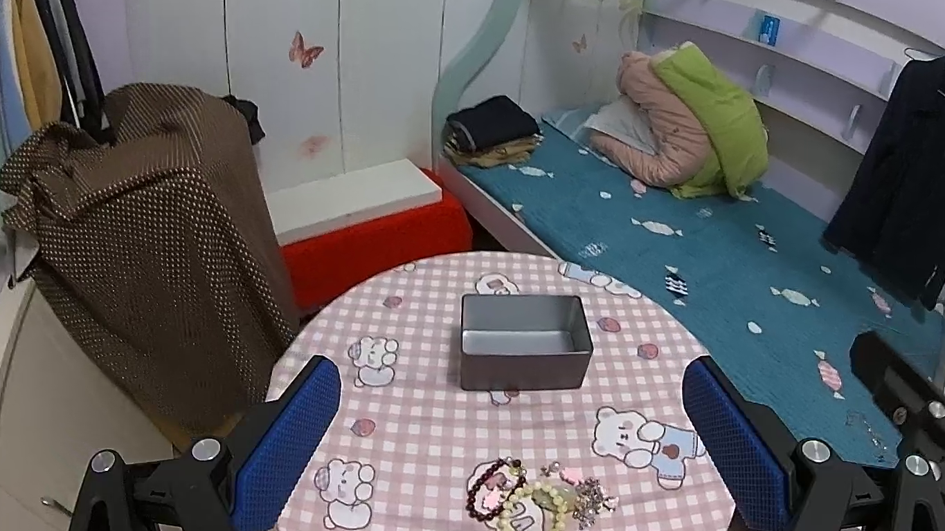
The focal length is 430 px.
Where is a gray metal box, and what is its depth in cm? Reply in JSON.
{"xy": [532, 355], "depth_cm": 43.2}
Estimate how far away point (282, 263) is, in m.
1.096
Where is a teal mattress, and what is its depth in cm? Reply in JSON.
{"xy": [779, 308], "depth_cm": 101.4}
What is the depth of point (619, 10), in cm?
182.8
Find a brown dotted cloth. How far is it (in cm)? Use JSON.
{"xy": [159, 265], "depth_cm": 58.2}
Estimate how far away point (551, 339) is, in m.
0.534
